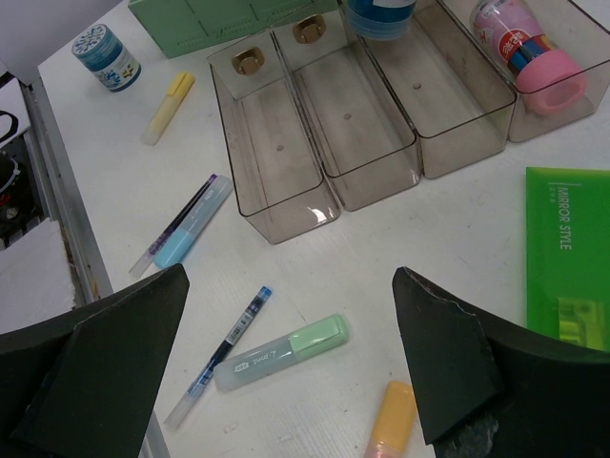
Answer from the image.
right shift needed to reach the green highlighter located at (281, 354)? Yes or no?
no
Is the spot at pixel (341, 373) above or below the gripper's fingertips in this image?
The spot at pixel (341, 373) appears below the gripper's fingertips in the image.
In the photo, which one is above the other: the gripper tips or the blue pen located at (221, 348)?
In the photo, the gripper tips are above the blue pen located at (221, 348).
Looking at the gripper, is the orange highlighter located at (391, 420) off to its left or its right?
Right, as far as I can tell.
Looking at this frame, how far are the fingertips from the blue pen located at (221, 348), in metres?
It's 0.207 metres.
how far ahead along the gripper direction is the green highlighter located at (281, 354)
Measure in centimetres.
3.3 centimetres more.
